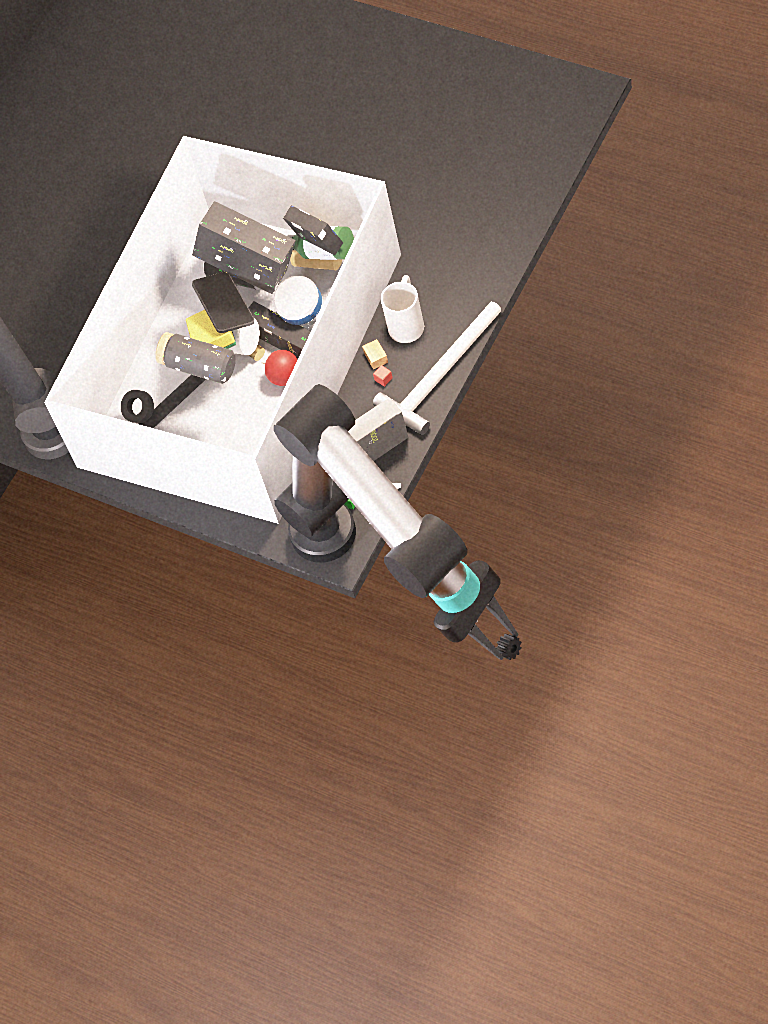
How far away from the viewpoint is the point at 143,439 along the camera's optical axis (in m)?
3.87

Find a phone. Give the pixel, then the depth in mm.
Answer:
(223,302), 4025 mm

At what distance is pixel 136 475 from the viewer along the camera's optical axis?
4013 millimetres

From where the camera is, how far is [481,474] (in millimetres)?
4987

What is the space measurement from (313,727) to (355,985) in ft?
1.86

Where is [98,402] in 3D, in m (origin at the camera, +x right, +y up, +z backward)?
(-0.515, 0.198, -4.080)

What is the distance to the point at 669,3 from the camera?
5578 millimetres

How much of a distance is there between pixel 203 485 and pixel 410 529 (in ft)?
2.06

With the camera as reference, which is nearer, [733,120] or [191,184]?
[191,184]

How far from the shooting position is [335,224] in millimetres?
4198

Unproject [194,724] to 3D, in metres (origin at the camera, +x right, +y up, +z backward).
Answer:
(-0.401, -0.449, -4.782)

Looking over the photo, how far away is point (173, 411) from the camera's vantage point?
4.11m

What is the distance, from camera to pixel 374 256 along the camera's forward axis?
4076 mm

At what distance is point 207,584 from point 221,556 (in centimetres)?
7.3

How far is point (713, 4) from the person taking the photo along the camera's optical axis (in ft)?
18.23

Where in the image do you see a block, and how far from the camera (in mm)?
[375, 354], 4083 mm

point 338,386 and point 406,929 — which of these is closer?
point 338,386

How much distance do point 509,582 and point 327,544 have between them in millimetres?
1028

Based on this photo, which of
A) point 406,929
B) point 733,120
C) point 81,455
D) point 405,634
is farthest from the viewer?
point 733,120
